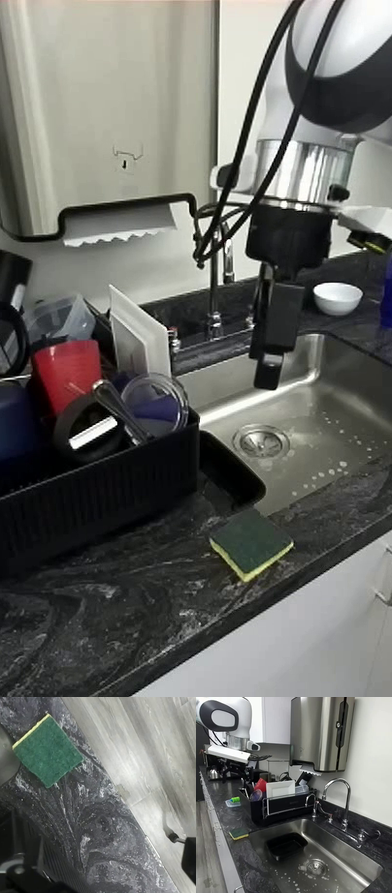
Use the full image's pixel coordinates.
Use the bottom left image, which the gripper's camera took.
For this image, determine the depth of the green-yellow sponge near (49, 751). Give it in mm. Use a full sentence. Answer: The green-yellow sponge near (49, 751) lies at roughly 361 mm from the camera.
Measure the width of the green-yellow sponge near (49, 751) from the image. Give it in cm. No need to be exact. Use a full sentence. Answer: Edge to edge, the green-yellow sponge near (49, 751) spans 7 cm.
